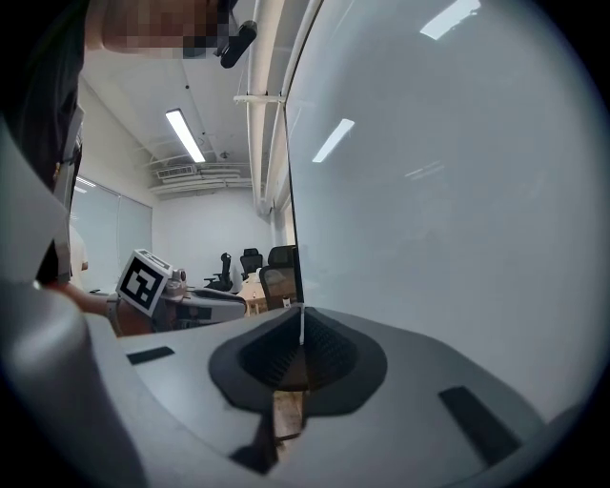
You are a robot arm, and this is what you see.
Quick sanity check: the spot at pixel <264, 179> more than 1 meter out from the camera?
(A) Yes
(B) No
(A) Yes
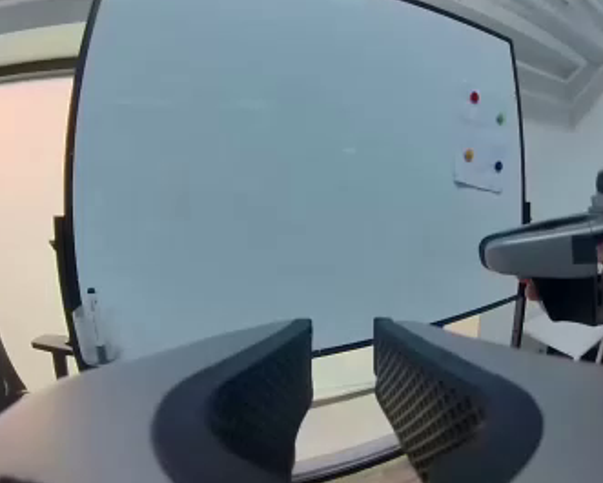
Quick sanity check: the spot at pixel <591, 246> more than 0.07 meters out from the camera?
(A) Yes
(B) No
(A) Yes
